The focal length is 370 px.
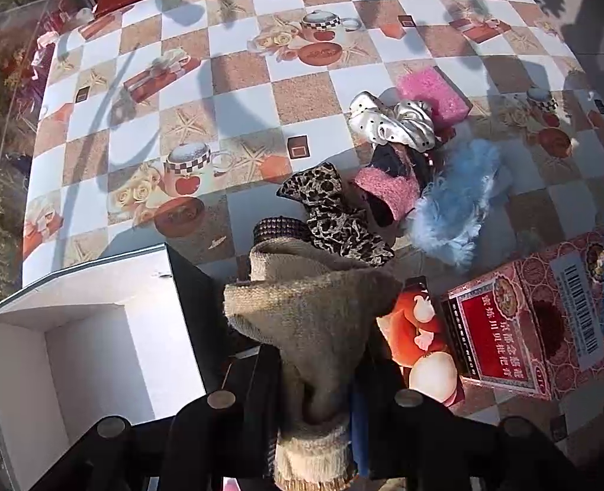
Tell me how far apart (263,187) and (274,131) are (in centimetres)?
6.4

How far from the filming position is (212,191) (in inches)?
13.50

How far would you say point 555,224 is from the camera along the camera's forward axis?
31.4 cm

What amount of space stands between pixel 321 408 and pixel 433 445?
1.22 inches

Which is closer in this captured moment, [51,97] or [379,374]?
[379,374]

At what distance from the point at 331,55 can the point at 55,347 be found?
17.44 inches

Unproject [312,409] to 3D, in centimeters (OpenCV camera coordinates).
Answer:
(0.2, 4.2, 8.6)

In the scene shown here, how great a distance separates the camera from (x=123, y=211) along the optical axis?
34.3 centimetres

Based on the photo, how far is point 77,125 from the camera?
378mm

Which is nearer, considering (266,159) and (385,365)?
(385,365)

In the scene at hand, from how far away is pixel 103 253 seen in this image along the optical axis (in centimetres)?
33.1

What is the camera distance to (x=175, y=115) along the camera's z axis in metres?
0.372

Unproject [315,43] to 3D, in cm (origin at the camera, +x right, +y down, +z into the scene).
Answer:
(1.6, -24.3, 39.1)

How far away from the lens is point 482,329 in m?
0.209

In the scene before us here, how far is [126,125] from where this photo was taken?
373 millimetres

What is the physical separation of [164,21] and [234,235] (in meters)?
0.345

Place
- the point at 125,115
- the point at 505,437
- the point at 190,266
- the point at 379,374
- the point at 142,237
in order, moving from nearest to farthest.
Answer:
the point at 505,437 < the point at 379,374 < the point at 190,266 < the point at 142,237 < the point at 125,115
